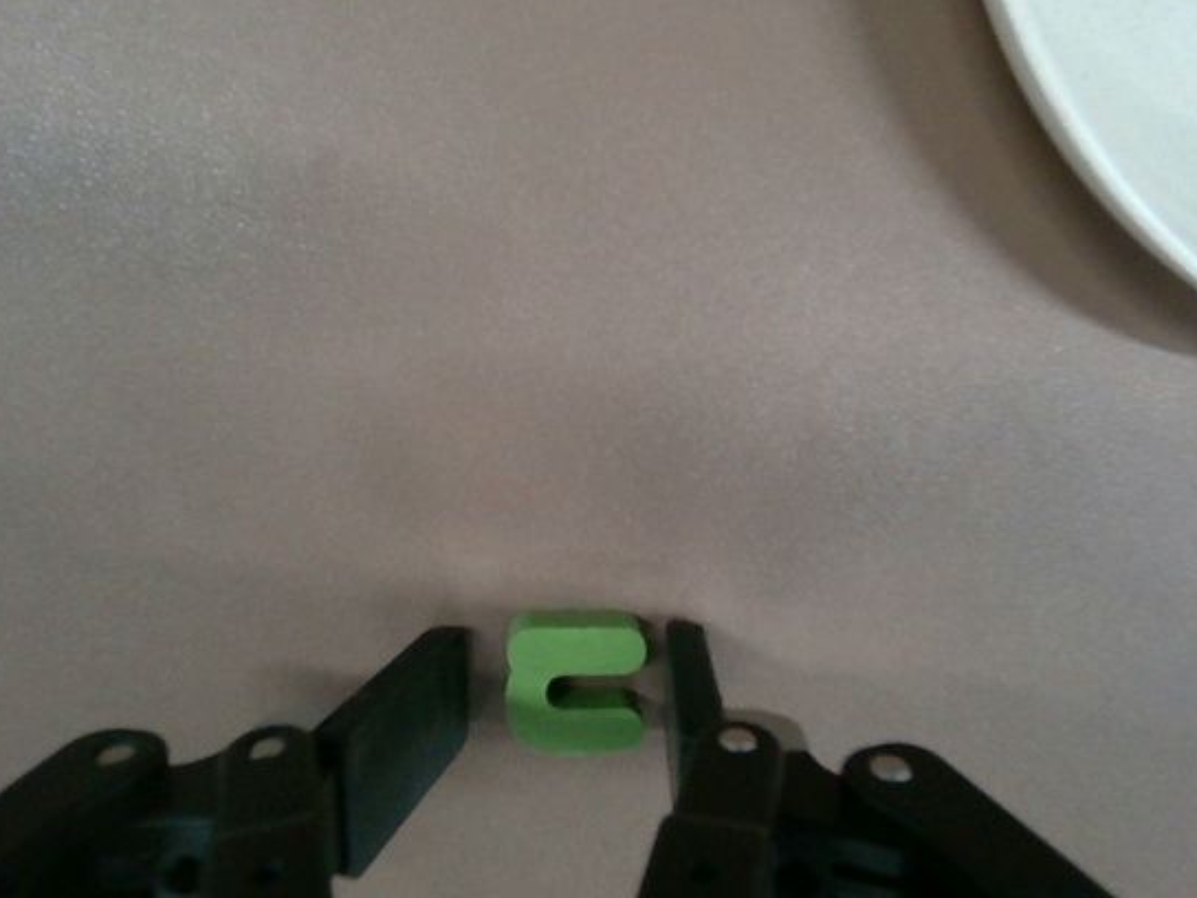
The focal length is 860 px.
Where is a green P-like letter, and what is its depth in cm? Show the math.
Pixel: (553, 645)
Endpoints: (576, 612), (576, 753)
Size in pixels = 753 - 612 = 141 px
Actual size ≈ 2.5 cm
Distance = focal length * actual size / size in pixels = 860 * 2.5 / 141 = 15.2 cm
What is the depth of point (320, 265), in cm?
14.3
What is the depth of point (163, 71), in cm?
13.8
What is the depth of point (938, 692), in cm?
15.9
